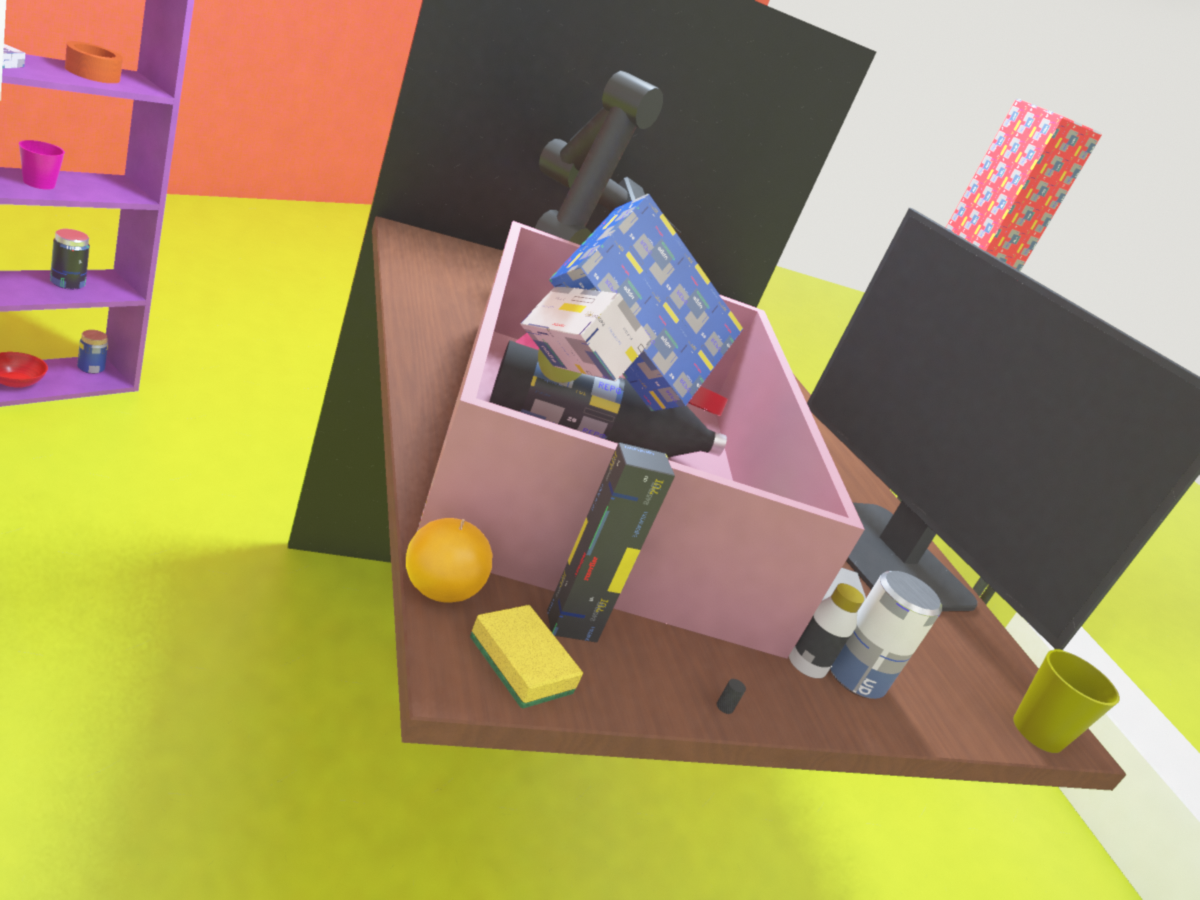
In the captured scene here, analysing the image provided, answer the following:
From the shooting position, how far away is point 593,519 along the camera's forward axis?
0.820 m

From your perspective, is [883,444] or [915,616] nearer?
[915,616]

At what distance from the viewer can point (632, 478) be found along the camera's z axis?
2.569 ft

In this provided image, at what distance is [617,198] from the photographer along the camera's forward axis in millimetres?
1568

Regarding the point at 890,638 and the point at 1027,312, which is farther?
the point at 1027,312

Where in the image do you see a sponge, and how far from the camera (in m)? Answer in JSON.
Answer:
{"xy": [525, 656], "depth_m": 0.785}

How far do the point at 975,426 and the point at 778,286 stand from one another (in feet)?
14.981

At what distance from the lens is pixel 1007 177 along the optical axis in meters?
2.127

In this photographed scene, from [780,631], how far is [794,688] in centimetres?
5.8

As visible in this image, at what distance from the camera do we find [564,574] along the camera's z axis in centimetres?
86.4

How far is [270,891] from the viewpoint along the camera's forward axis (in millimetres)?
1370

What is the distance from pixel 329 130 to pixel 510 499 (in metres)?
3.399

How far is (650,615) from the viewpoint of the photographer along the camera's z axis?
3.071 feet

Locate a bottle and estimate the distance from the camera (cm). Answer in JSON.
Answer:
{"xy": [827, 631], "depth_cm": 92.6}

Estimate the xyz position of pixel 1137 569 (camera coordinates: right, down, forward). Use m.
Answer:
(2.142, 0.476, 3.707)

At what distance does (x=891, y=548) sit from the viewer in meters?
1.243

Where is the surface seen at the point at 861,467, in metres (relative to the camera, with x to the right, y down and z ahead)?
(0.416, 0.028, 1.481)

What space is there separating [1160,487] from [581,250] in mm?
661

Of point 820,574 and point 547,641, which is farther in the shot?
point 820,574
